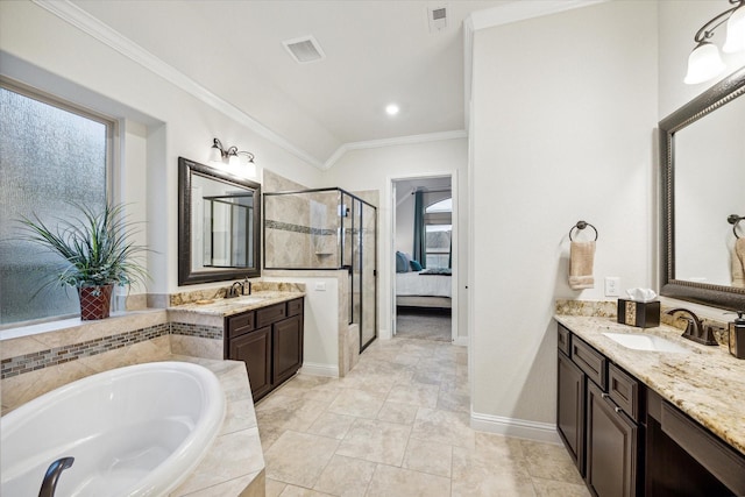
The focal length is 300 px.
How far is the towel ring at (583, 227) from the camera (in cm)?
185.6
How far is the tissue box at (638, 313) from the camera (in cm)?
157.1
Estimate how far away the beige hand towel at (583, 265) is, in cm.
179.3
